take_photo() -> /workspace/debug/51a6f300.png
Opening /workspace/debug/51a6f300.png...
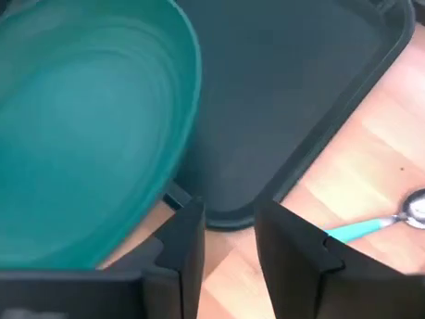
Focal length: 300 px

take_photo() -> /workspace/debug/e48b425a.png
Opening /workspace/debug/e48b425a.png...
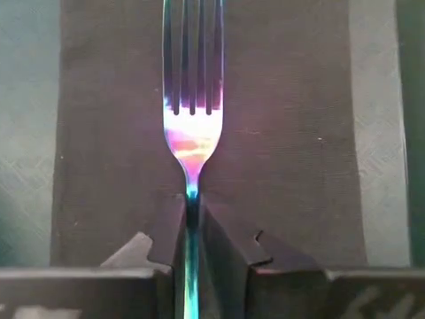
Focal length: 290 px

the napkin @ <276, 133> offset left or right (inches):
right: 1.3
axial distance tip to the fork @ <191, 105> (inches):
0.8
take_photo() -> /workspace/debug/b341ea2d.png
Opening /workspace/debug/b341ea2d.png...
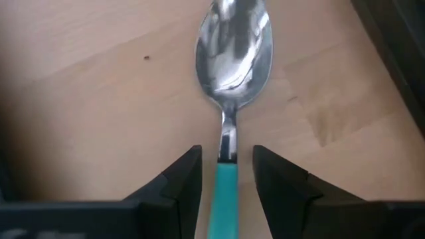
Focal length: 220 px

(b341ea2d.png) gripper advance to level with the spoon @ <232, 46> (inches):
0.7
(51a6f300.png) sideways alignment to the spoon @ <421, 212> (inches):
right: 8.0
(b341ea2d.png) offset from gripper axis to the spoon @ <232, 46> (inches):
left: 0.0; up: 2.0
